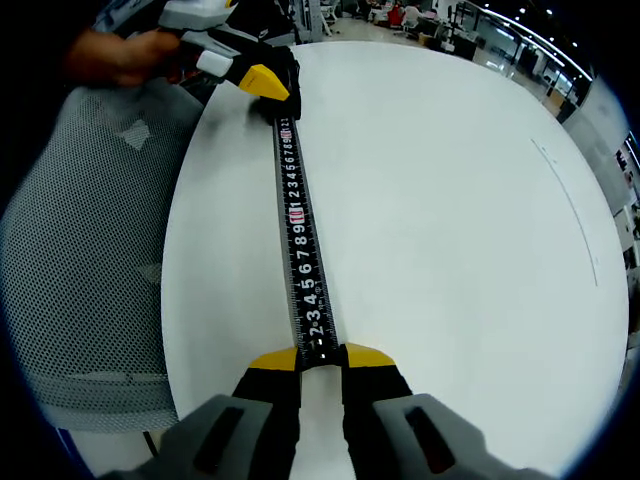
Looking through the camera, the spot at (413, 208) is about 0.16 m away.
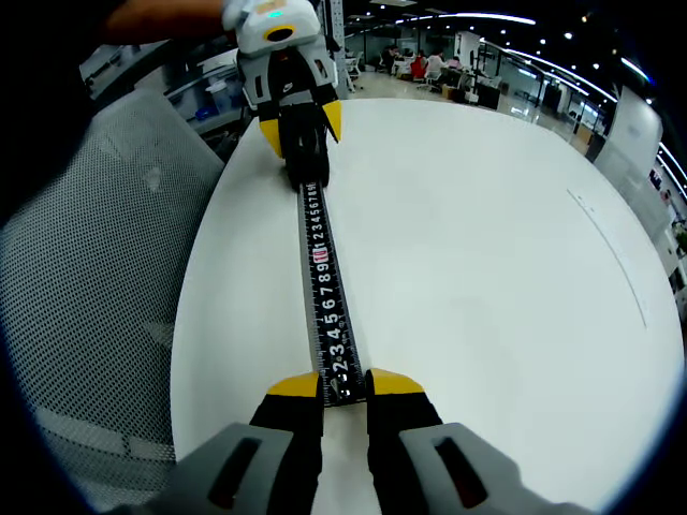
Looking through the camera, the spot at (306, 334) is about 0.14 m away.
